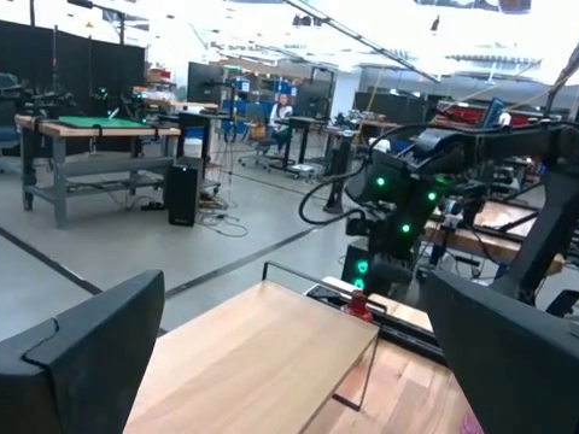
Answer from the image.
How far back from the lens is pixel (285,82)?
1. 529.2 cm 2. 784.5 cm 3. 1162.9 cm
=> 1.
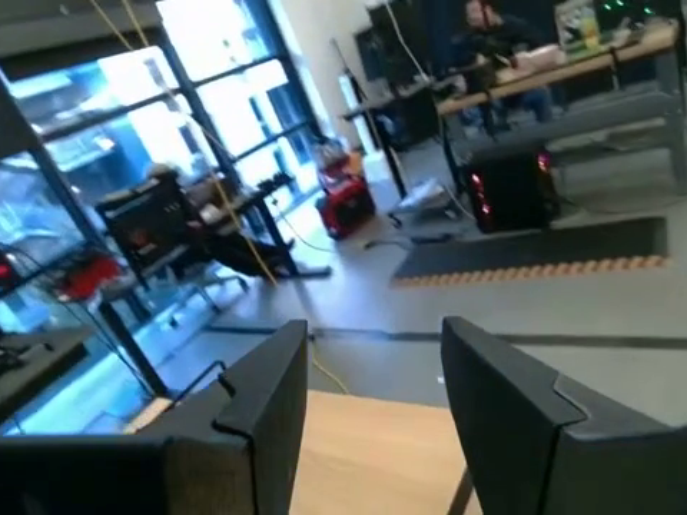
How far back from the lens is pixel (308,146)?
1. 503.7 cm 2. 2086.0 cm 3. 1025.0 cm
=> 1.
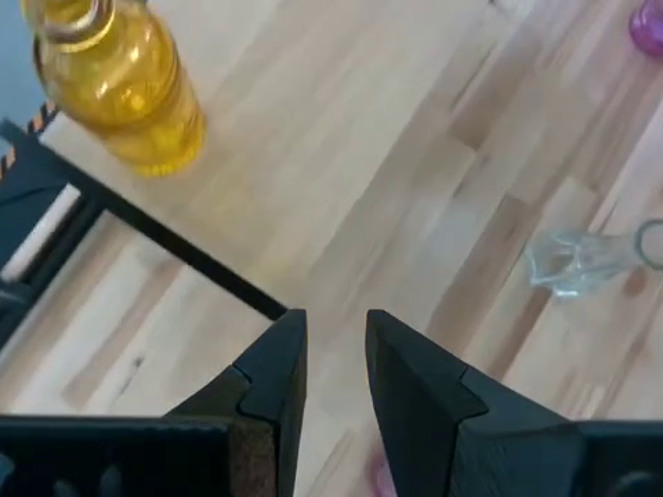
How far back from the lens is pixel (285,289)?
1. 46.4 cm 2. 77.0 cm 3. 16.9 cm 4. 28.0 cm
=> 4.
